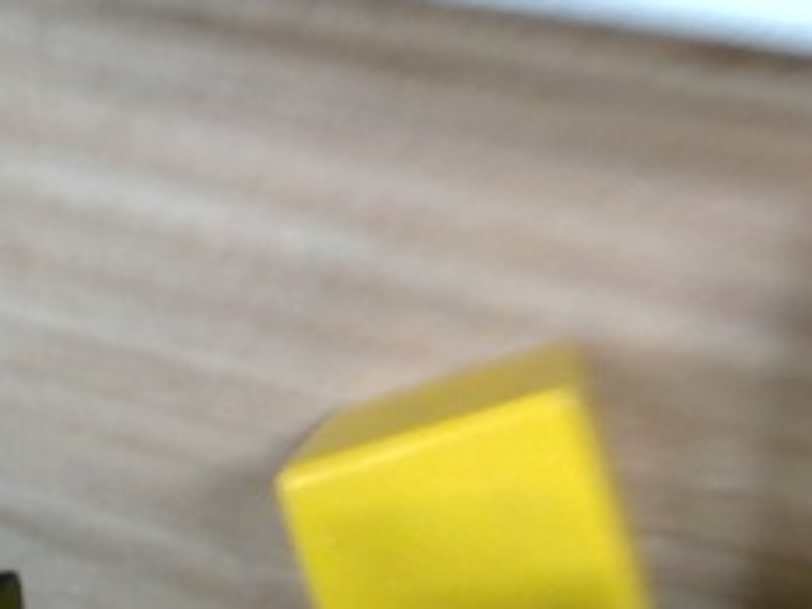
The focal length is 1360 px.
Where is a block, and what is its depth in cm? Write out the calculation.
Pixel: (470, 558)
Edge pixels: (314, 608), (624, 508)
Span in the image = √((624 − 314)² + (608 − 508)²) = 326 px
Actual span ≈ 5.1 cm
Depth = focal length × actual span ÷ span in the image = 1360 × 5.1 ÷ 326 = 21.3 cm
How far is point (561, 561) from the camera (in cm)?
20.9
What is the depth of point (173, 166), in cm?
25.7
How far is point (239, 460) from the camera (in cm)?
26.1
